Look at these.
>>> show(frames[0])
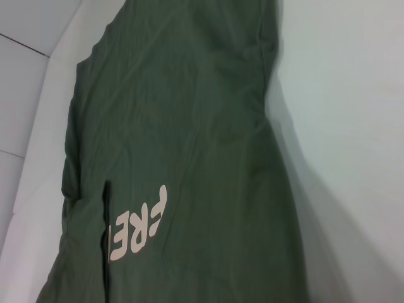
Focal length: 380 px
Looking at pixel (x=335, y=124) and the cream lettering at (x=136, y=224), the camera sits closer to pixel (x=335, y=124).
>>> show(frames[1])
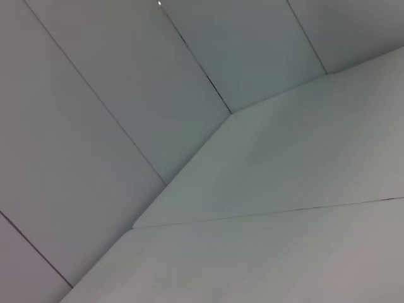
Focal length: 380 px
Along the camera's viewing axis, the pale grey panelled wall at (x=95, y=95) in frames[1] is 107.3 cm out.
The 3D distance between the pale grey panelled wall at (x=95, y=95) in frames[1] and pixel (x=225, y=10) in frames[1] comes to 45.0 cm.
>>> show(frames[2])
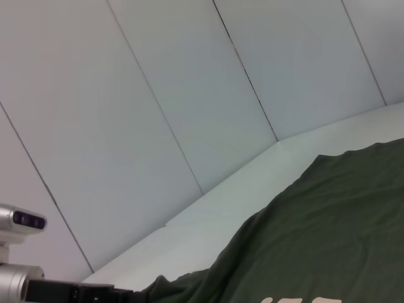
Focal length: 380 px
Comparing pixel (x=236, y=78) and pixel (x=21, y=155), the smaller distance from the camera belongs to pixel (x=21, y=155).
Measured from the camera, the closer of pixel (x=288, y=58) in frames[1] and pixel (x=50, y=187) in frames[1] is pixel (x=50, y=187) in frames[1].
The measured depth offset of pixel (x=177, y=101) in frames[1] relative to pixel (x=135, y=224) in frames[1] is 19.4 cm.
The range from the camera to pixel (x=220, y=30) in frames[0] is 40.2 cm.
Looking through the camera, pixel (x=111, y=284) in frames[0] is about 41.8 cm away.
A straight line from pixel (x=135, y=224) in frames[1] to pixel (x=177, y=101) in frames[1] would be 42.3 cm long.
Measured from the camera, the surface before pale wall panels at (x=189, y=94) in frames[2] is 118.5 cm away.
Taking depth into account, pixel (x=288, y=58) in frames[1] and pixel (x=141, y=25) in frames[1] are 46.2 cm apart.
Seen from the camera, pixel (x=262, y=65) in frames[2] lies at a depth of 127.3 cm.
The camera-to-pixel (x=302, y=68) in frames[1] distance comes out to 111.3 cm.
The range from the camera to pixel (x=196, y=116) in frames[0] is 38.2 cm.
